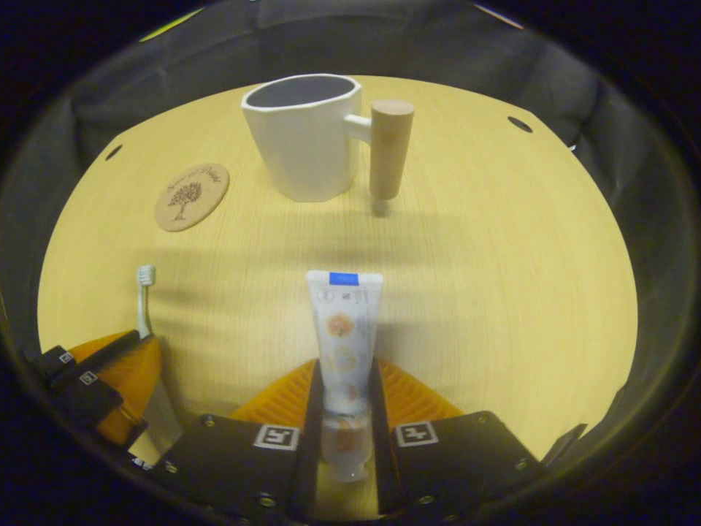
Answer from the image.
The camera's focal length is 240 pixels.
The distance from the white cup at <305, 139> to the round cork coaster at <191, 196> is 153mm.
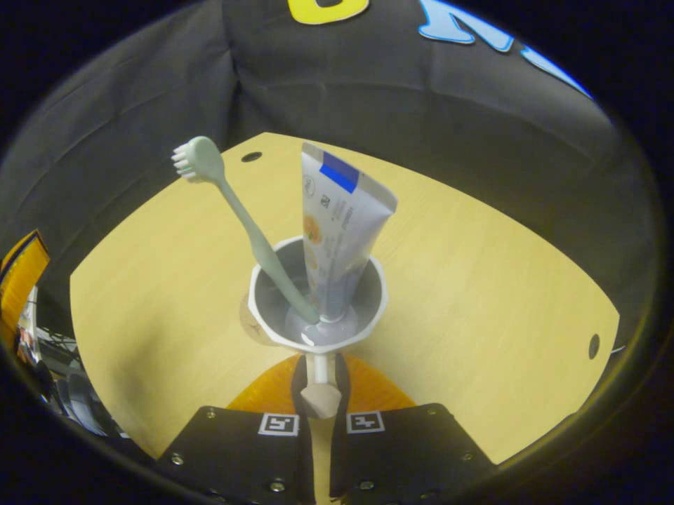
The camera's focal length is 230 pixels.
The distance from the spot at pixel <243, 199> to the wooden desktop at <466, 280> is 416mm.
